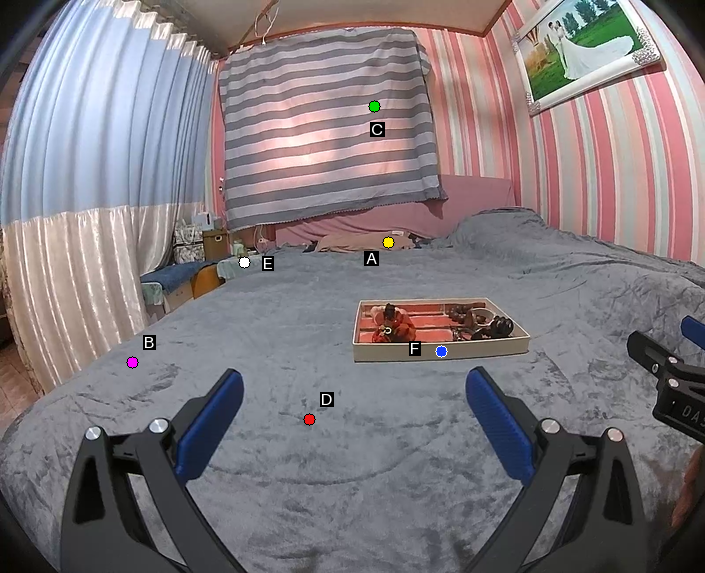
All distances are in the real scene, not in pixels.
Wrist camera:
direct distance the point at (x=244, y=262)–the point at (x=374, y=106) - 1.6 m.
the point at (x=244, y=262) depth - 2.0 m.
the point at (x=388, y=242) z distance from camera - 1.9 m.
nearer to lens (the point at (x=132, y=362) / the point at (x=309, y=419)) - The point at (x=309, y=419).
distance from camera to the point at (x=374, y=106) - 1.8 m.
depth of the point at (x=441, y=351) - 0.4 m.
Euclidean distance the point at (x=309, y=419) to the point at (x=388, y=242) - 1.7 m.
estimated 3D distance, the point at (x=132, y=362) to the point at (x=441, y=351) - 0.6 m.
